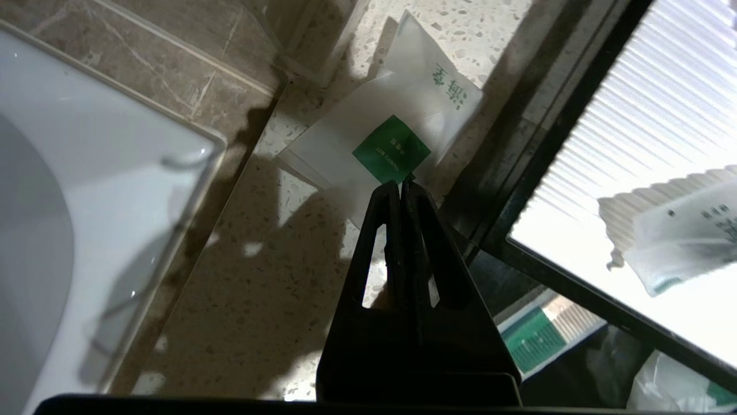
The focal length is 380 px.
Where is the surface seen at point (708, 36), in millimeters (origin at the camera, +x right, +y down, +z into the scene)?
(124, -64, 136)

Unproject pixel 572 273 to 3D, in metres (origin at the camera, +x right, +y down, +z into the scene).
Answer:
(0.079, 0.024, 0.145)

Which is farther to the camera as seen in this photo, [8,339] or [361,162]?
[8,339]

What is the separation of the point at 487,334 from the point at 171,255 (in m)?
0.459

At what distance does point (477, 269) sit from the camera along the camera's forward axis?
0.643ft

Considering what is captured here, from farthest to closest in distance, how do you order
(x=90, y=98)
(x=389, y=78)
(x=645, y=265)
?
(x=90, y=98) > (x=389, y=78) > (x=645, y=265)

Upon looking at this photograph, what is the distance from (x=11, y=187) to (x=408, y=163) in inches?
18.92

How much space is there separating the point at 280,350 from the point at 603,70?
0.664ft

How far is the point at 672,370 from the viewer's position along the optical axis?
188mm

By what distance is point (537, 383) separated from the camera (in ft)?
0.684

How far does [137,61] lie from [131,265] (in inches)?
9.20

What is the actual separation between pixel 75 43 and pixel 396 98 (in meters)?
0.436

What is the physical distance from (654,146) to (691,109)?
0.019 metres

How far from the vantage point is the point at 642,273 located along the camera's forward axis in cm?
13.3

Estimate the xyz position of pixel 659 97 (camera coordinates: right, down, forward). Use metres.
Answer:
(0.108, -0.043, 0.138)

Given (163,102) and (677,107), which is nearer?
(677,107)

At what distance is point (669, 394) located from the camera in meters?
0.189

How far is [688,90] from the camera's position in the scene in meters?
0.138

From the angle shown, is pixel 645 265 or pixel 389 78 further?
pixel 389 78

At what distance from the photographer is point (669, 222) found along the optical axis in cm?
13.3

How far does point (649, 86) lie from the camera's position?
0.137m

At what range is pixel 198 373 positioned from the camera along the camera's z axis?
0.688 ft

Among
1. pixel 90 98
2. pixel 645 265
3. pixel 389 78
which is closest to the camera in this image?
pixel 645 265
